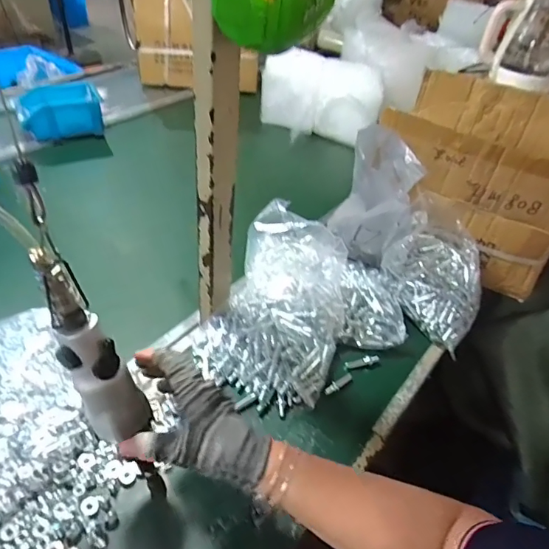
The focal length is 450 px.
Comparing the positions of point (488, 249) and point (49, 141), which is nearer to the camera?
point (488, 249)

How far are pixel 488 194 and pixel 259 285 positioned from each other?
381 mm

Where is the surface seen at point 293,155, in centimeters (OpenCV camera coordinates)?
(4.9, -31.0, 115.7)

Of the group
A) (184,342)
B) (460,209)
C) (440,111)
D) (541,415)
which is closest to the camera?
(184,342)

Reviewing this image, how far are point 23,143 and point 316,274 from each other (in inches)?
28.79

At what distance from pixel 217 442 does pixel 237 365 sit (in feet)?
0.707

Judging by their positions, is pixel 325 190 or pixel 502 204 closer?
pixel 502 204

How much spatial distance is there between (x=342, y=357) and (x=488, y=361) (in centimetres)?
61.9

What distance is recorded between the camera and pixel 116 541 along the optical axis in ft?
1.509

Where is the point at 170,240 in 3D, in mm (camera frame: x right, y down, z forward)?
(-201, -65, 863)

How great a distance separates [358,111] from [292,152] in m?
0.195

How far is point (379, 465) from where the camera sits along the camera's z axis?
123.3cm

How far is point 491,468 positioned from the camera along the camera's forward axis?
1043 millimetres

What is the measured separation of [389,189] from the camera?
685 millimetres

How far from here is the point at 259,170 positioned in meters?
1.217

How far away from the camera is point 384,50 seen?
1.269m

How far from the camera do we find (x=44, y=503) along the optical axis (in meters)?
0.471

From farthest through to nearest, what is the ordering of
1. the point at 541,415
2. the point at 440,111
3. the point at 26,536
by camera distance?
the point at 541,415 → the point at 440,111 → the point at 26,536

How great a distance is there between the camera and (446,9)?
168.6 cm

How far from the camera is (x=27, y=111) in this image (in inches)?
39.73

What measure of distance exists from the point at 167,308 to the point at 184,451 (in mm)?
405

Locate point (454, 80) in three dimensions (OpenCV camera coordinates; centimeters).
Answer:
(35.0, -37.7, 86.8)

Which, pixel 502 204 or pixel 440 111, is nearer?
pixel 502 204
